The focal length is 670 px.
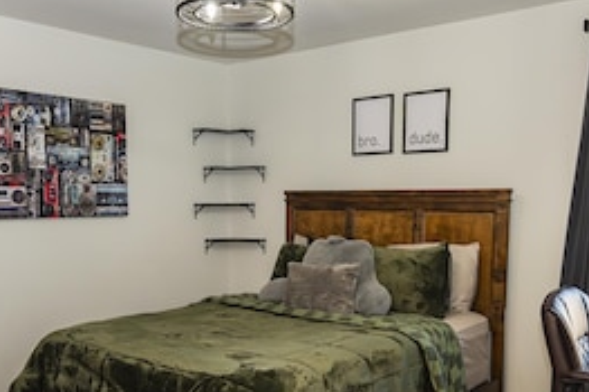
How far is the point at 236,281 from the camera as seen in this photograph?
526 cm

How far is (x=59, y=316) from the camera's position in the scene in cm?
415

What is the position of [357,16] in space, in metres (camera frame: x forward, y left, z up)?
(4.06, -0.35, 1.02)

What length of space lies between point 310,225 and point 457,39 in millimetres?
1536

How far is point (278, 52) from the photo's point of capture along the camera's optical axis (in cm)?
494

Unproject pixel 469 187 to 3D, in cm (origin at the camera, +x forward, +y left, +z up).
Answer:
(417, -105, 4)

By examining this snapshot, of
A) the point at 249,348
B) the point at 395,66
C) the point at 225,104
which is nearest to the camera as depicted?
the point at 249,348

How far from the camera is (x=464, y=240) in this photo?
4.11 m

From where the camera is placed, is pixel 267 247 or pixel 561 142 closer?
pixel 561 142

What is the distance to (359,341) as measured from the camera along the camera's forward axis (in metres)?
3.05

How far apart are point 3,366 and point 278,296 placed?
1.72 meters

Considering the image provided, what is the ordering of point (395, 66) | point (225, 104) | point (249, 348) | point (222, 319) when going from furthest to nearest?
point (225, 104)
point (395, 66)
point (222, 319)
point (249, 348)

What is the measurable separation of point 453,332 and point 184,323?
1440 millimetres

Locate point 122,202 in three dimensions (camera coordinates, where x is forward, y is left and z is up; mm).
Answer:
(4503, 1184, -56)

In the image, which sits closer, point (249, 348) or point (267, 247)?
point (249, 348)

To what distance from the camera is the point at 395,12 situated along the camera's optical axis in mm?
3983

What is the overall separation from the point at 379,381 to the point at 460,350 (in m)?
0.82

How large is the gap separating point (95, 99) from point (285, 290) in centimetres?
176

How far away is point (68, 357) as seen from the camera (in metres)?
2.98

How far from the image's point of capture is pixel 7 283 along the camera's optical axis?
3.89 meters

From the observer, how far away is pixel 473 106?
13.6 ft

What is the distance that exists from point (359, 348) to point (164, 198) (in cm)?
233

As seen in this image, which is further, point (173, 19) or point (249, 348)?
point (173, 19)
